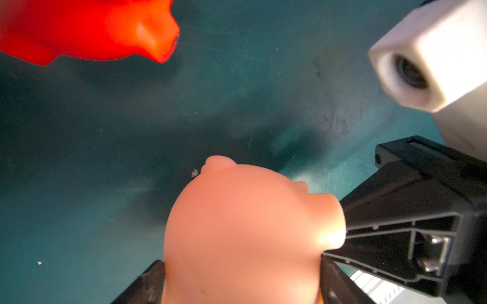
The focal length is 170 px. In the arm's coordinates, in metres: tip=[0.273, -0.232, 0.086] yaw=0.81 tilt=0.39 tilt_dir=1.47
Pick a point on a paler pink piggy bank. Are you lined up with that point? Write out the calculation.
Paler pink piggy bank: at (251, 231)
Going straight down, the gripper lands at: (241, 253)
Gap right in the image ≈ 0.001 m
Gap up in the image ≈ 0.019 m
Image right, in the arm's axes = (cos(yaw), sin(yaw)) = (cos(0.81), sin(0.81)) = (0.689, 0.724)
Image up, in the arm's axes = (-sin(yaw), cos(yaw)) = (-0.724, 0.689)
Move = gap right × image right + gap up × image up = 0.001 × (0.689, 0.724) + 0.019 × (-0.724, 0.689) = (-0.013, 0.014) m
Goal = tip + move = (0.273, -0.232) + (-0.013, 0.014) = (0.260, -0.218) m
Length of the move = √((-0.013)² + 0.014²) = 0.019 m
Lined up (within 0.02 m)? 0.019 < 0.02, so yes
